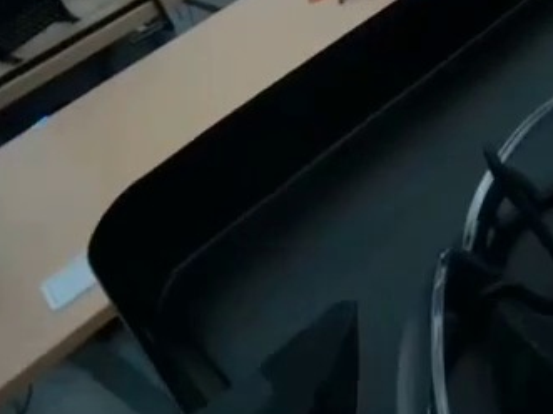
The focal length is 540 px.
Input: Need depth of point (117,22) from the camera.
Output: Approx. 1366 millimeters
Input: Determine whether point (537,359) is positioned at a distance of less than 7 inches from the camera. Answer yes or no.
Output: Yes
